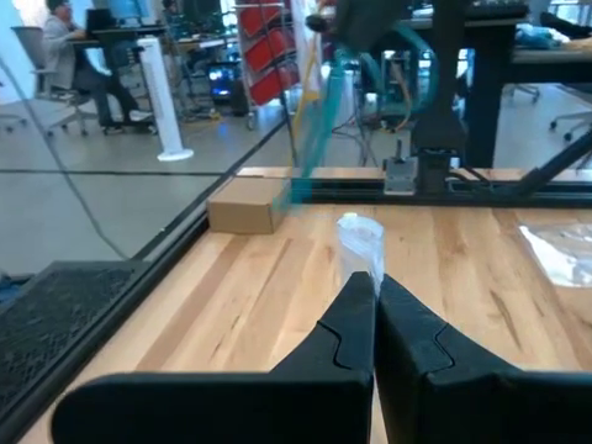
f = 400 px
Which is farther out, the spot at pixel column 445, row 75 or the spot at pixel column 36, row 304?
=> the spot at pixel column 36, row 304
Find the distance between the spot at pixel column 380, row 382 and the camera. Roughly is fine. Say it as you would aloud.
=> three inches
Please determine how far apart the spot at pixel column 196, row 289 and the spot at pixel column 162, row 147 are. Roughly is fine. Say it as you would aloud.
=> one hundred thirty-six inches
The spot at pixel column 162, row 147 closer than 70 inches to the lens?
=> nope
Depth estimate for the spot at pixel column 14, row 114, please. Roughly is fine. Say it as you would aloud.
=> one hundred eighty-eight inches
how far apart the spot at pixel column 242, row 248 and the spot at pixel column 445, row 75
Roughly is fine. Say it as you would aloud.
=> fifteen inches
